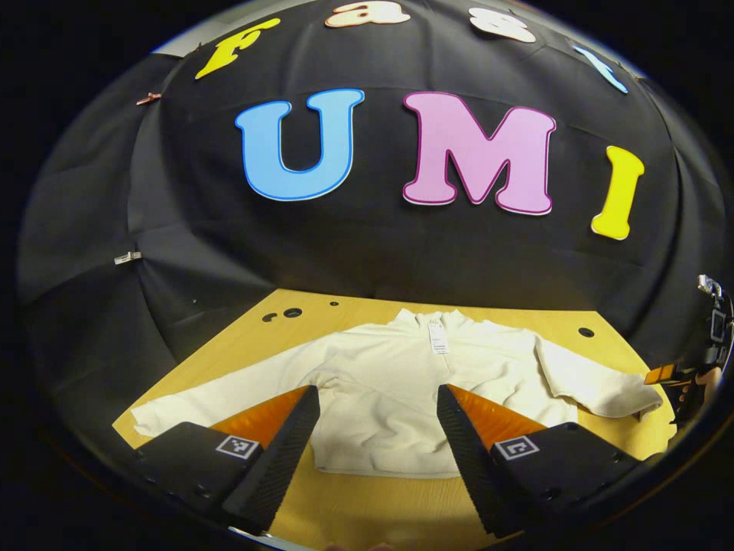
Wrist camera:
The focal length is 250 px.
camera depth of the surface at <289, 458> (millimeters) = 79
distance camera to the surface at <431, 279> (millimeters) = 628
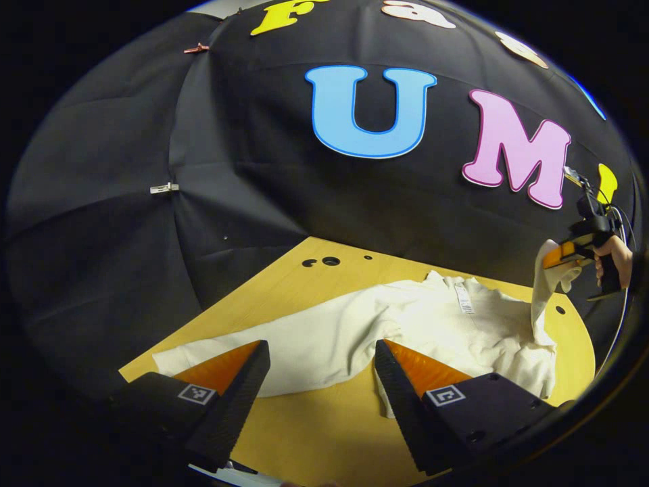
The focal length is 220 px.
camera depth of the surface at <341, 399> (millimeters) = 235
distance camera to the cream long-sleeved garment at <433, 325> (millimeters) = 396
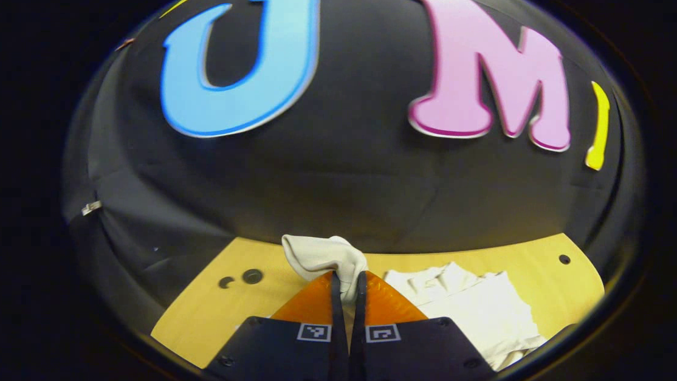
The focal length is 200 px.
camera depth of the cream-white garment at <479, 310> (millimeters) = 222
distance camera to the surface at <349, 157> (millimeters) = 264
